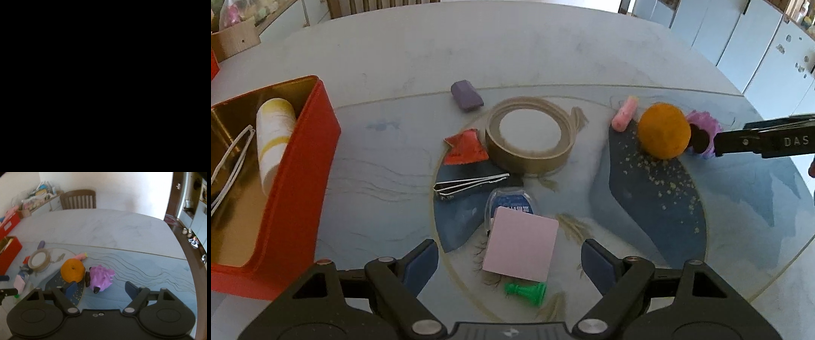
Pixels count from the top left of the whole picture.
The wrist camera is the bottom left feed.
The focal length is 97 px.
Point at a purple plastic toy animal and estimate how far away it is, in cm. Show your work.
Position in the image: (102, 277)
Edge pixels: (85, 274), (111, 284)
Size in the image = √((111 − 85)² + (284 − 274)²) = 28 px
Real size ≈ 5.3 cm
Distance from the camera = focal length × real size ÷ size in the image = 97 × 5.3 ÷ 28 = 18.4 cm
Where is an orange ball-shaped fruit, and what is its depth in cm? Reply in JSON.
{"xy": [72, 271], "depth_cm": 18.0}
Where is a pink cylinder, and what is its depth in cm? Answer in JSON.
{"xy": [81, 256], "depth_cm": 24.7}
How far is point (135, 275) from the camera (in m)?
0.218
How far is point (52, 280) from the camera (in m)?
0.219
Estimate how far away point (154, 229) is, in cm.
33.5
